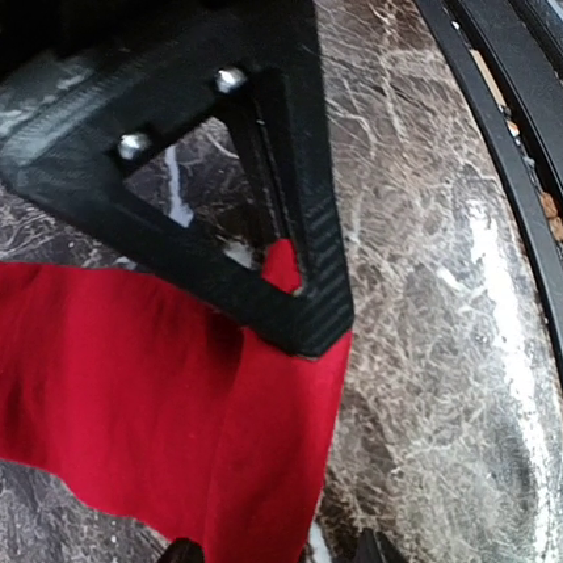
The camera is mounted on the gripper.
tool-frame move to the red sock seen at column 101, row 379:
5.9 cm left, 0.6 cm up and 6.1 cm forward
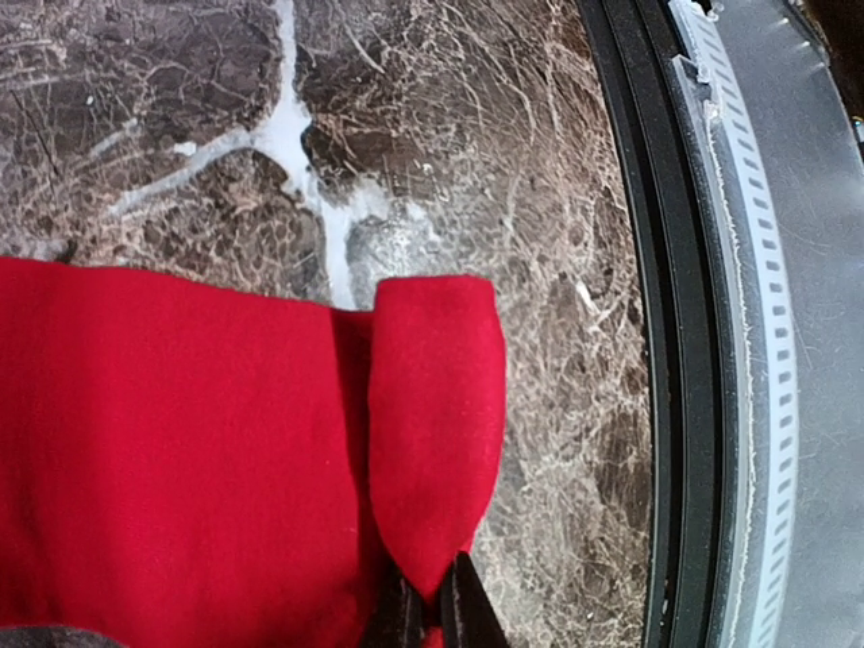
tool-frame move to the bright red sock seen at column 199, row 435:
4.5 cm left, 3.2 cm up and 0.3 cm forward
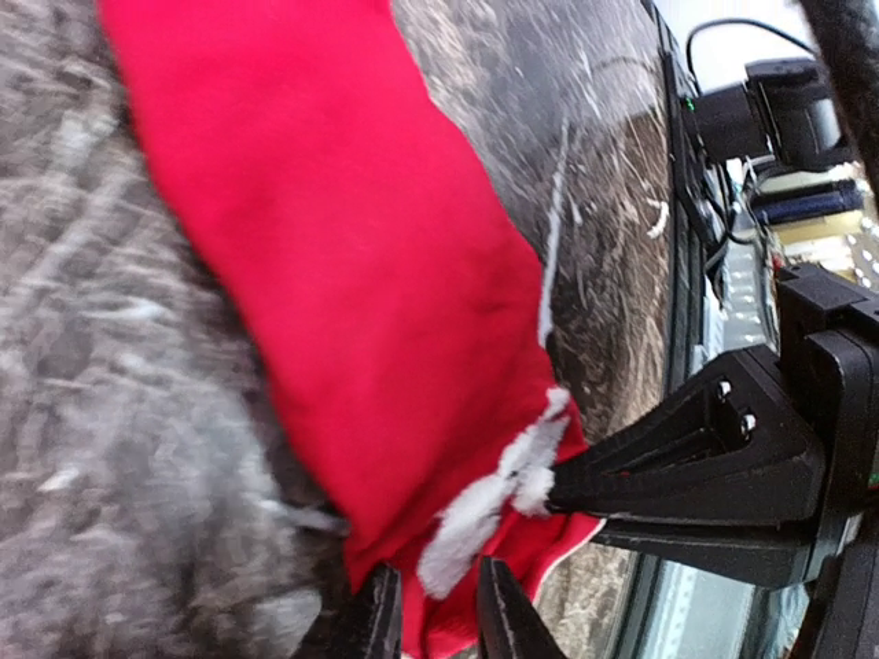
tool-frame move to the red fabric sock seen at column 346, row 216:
1.9 cm left, 6.8 cm up and 3.3 cm forward
